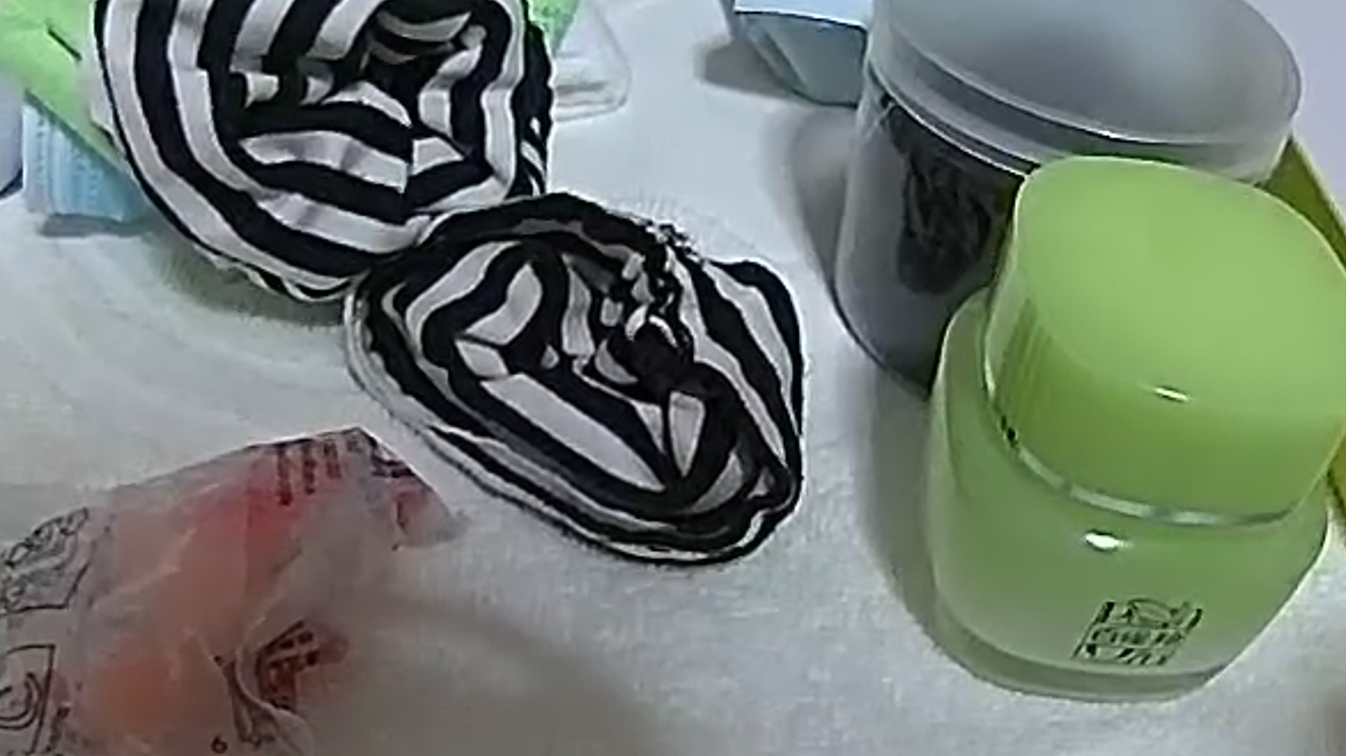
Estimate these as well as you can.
<question>The black-and-white striped cloth at pixel (614,375) or the plastic packet at pixel (180,614), which one's closer?</question>
<answer>plastic packet</answer>
<question>Does the black-and-white striped cloth at pixel (614,375) measure less than 0.7 inches from side to side? True or false?</question>
<answer>False</answer>
<question>I need the actual distance from the plastic packet at pixel (180,614) to the black-and-white striped cloth at pixel (614,375), not the on-screen one. Use inches. Leave out the unit.</question>
<answer>2.8</answer>
